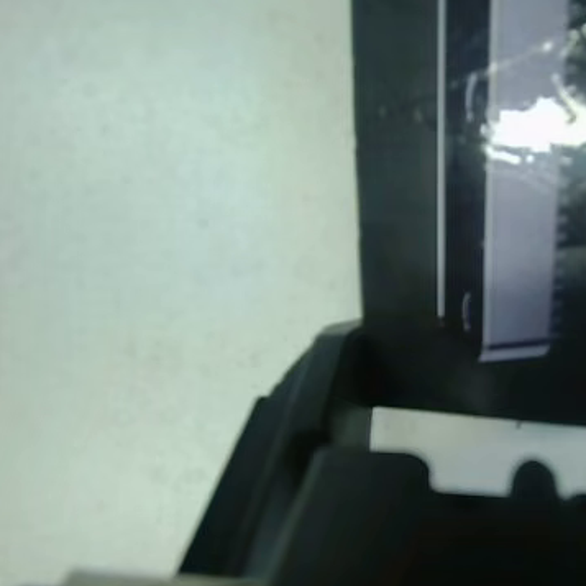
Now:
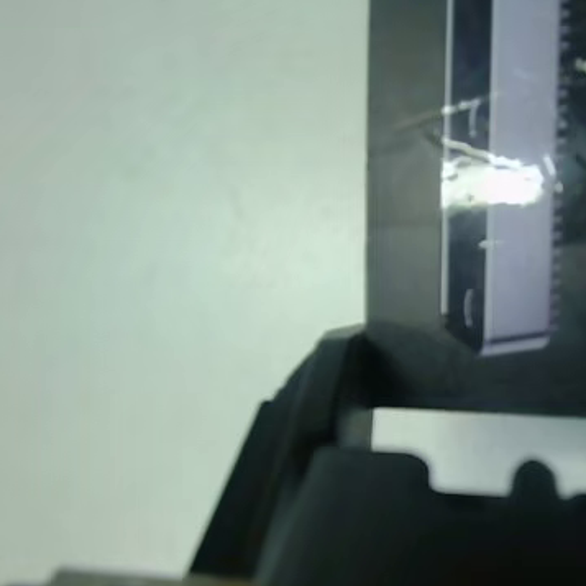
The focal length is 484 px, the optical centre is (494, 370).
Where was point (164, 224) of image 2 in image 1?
out of view
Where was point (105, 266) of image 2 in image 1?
out of view
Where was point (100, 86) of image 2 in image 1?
out of view
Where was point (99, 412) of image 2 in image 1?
out of view
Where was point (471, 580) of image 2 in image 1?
on the gripper
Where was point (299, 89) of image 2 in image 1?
out of view
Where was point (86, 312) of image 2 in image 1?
out of view
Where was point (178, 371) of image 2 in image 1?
out of view
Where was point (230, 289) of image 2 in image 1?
out of view
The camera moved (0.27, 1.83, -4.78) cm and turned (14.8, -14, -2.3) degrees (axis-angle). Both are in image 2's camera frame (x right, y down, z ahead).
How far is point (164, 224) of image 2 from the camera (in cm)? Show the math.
In image 1: out of view, so can't triangulate
Depth by eye ≈ 17.6 cm
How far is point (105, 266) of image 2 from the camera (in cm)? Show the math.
In image 1: out of view, so can't triangulate
Depth by eye ≈ 17.7 cm
